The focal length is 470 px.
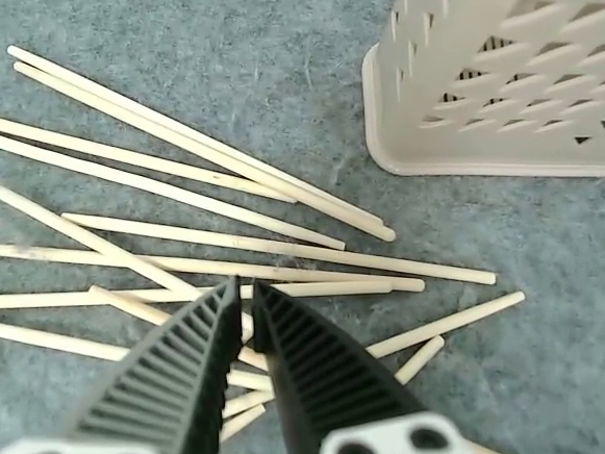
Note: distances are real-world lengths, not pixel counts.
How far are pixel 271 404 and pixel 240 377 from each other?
0.018 meters

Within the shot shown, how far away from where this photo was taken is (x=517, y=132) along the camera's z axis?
193 millimetres

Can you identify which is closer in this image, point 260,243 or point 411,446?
point 411,446

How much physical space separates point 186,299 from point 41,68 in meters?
0.136

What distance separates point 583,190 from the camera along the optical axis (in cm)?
23.2

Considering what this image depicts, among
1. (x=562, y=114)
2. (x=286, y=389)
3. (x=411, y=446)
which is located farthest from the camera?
(x=562, y=114)

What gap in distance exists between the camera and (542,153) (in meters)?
0.214

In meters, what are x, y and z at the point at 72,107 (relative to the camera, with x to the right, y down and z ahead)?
(-0.110, -0.057, 0.225)

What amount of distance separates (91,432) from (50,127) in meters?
0.184

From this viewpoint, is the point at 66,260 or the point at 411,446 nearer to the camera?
the point at 411,446

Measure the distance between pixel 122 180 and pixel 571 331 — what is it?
215 millimetres

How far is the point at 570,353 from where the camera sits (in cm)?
21.3

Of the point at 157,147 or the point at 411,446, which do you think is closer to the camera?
the point at 411,446

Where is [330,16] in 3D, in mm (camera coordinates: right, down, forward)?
(15, -111, 250)

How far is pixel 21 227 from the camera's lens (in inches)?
8.17

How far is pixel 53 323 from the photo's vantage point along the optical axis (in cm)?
19.8

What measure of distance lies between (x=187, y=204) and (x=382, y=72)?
11.0 centimetres

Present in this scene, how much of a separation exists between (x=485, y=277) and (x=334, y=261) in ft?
0.226

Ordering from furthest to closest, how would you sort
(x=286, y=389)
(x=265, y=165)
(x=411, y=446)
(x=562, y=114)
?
(x=265, y=165) → (x=562, y=114) → (x=286, y=389) → (x=411, y=446)

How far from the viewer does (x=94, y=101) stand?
0.226 meters

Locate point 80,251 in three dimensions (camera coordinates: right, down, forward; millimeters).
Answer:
(-96, 11, 204)

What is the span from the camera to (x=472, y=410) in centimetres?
20.2

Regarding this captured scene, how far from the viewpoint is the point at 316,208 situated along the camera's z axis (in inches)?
8.53
